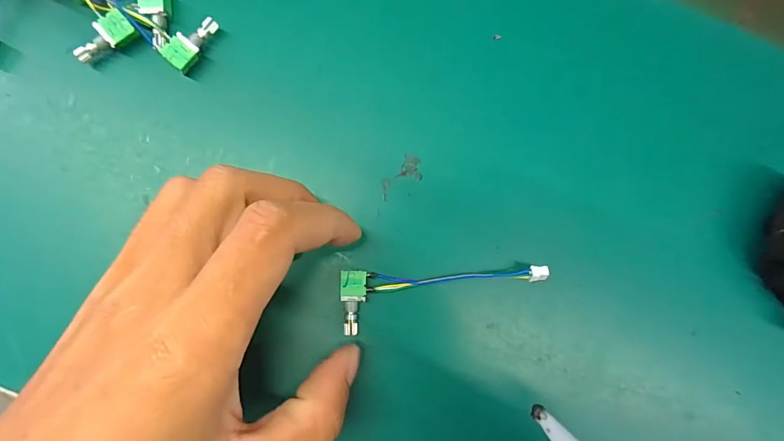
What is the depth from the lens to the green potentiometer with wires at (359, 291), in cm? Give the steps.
Opposite edges: (340, 284), (549, 276)
True size parallel to the image plane ≈ 9.6 cm
Apparent size = √((549 - 340)² + (284 - 276)²) = 209 px
Focal length ≈ 400 px
Depth = focal length · true size / apparent size = 400 · 9.6 / 209 = 18.4 cm
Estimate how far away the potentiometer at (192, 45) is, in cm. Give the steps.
Opposite edges: (169, 63), (213, 19)
True size parallel to the image plane ≈ 2.9 cm
Apparent size = √((213 - 169)² + (63 - 19)²) = 62 px
Depth = focal length · true size / apparent size = 400 · 2.9 / 62 = 18.7 cm
